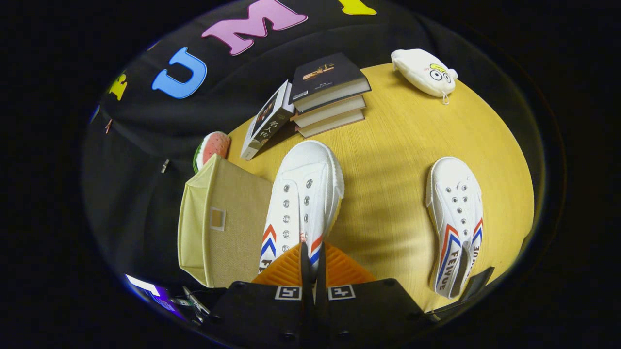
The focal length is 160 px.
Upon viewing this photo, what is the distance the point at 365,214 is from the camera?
26.2 centimetres

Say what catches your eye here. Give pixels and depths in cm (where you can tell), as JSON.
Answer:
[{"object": "yellow table", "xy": [393, 160], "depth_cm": 26.9}, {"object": "white canvas shoe", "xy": [303, 199], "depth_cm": 15.7}, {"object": "white plush pouch", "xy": [427, 72]}, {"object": "beige fabric storage box", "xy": [227, 225], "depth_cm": 23.2}, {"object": "watermelon-slice toy", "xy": [211, 148], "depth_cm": 53.8}]

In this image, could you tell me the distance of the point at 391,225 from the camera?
231mm

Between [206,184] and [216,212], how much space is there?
0.538 ft

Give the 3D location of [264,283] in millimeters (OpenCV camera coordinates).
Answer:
(-30, 72, 74)

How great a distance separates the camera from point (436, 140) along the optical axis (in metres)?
0.23

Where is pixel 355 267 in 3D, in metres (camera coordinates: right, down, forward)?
(0.029, 0.070, 0.094)

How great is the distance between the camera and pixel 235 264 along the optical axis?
0.21 metres

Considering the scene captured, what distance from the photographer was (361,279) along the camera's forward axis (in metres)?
0.08

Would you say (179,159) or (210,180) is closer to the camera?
(210,180)

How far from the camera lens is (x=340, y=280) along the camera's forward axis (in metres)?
0.08

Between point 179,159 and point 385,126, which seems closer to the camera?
point 385,126

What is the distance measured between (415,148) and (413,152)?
1.3cm

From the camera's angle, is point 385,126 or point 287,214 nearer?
point 287,214

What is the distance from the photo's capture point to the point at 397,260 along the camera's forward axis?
0.20 m

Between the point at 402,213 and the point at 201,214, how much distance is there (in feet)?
1.54

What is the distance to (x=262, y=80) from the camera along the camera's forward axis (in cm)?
54.1

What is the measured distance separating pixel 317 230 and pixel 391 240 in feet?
0.55
